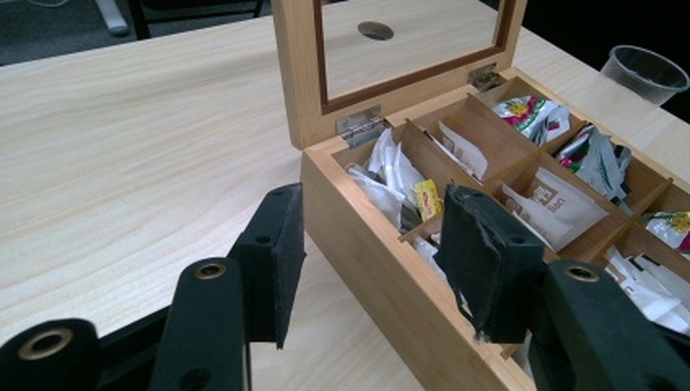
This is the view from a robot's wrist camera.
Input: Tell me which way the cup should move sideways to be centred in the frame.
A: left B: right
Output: A
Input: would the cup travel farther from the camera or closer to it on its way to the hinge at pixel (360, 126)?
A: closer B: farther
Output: A
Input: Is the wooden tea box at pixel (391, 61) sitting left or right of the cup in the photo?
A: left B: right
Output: A
